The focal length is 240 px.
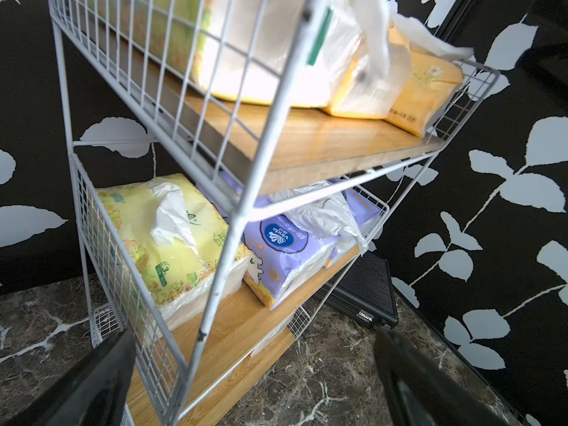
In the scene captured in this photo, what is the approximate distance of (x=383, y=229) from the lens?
0.84 metres

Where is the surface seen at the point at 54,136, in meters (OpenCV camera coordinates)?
(-0.307, -0.096, 0.286)

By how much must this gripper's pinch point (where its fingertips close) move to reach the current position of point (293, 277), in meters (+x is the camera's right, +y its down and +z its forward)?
(0.017, 0.001, 0.106)

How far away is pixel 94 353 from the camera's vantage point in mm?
66

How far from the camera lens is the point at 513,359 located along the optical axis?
653 mm

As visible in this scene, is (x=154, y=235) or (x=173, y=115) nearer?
(x=173, y=115)

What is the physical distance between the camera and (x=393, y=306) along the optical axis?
595 mm

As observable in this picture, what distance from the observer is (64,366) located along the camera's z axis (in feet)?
1.02

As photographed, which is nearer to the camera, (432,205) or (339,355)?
(339,355)

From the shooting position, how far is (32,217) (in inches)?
12.85

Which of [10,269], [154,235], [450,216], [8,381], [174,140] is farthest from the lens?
[450,216]

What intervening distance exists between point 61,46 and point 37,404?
200 mm

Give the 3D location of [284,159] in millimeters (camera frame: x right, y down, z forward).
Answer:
(0, -16, 76)

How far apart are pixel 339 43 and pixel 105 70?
0.11 meters

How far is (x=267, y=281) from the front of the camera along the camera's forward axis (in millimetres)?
206

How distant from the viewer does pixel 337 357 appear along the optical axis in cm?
50.9

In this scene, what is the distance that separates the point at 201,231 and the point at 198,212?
2.0 cm

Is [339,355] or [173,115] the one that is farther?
[339,355]

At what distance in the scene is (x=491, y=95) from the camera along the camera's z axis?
61.3 centimetres

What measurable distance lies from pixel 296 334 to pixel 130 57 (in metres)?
0.50

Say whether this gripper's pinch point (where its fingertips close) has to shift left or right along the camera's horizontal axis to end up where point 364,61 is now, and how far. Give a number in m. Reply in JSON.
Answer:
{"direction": "right", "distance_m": 0.055}

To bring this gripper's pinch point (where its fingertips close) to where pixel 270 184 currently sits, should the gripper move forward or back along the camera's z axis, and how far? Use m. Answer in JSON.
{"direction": "back", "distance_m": 0.028}

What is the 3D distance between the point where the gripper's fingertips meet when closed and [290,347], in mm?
434

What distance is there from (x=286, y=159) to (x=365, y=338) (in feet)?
1.96

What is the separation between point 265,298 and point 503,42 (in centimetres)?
76.4

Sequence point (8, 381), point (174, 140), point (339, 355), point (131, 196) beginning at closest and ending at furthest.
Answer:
point (174, 140) < point (131, 196) < point (8, 381) < point (339, 355)

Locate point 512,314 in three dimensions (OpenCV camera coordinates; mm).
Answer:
(544, 227, 643)
